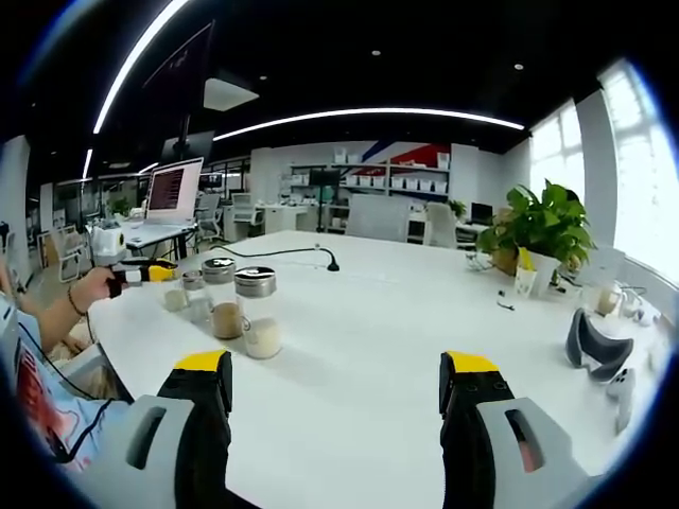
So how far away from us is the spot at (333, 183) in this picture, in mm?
Estimated at 4039 mm.
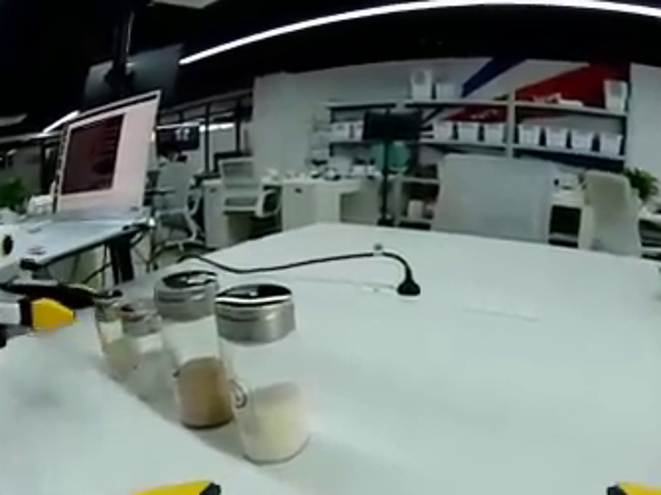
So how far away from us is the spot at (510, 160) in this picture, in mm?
Estimated at 1450 mm.
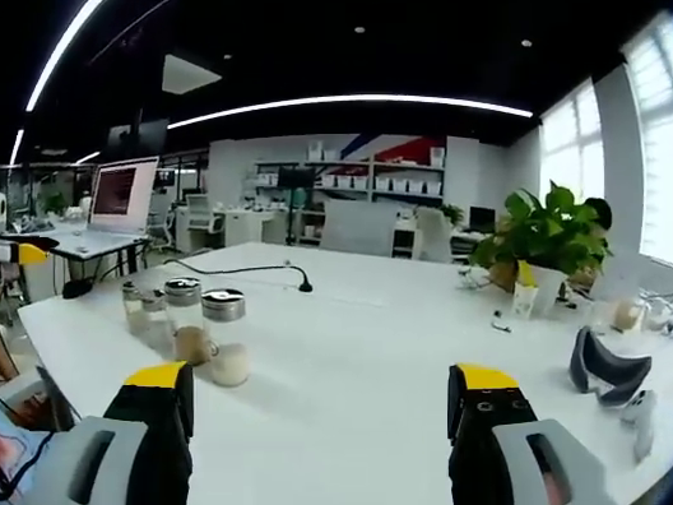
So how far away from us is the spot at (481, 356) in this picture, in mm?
Estimated at 409 mm.
